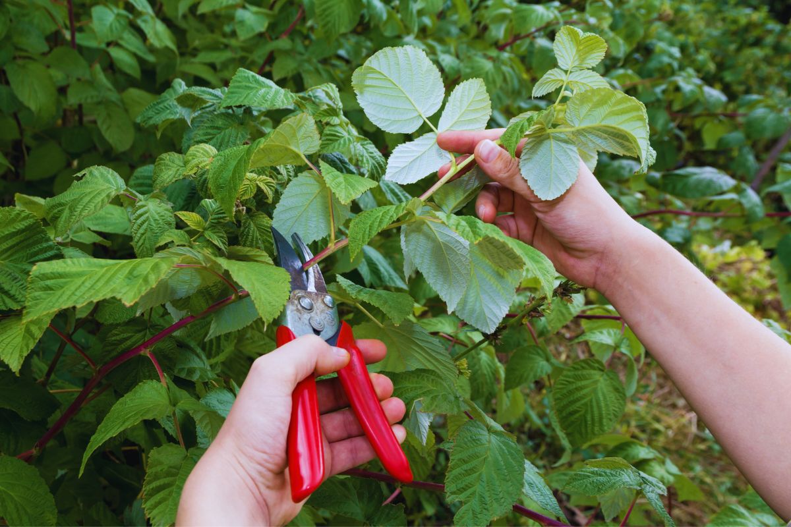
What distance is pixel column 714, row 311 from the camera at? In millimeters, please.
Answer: Around 633 mm.
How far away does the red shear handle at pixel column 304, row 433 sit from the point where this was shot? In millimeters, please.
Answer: I'd estimate 532 mm.
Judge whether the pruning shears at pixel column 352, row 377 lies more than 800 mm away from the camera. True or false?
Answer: False.
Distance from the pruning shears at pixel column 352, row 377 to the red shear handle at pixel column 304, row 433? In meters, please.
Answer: Roughly 0.064 m in a straight line.
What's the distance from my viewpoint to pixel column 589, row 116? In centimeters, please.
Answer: 55.0 cm.
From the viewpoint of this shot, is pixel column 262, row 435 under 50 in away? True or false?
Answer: True.
